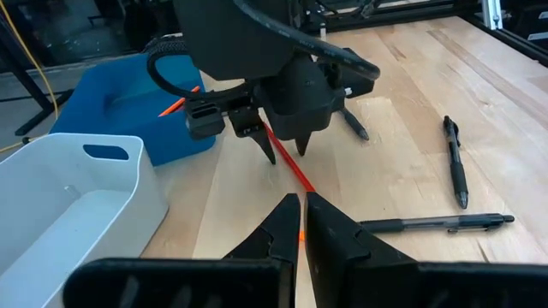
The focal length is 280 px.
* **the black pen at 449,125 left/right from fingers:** Right by 19 centimeters
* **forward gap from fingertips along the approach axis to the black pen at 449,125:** 22 centimeters
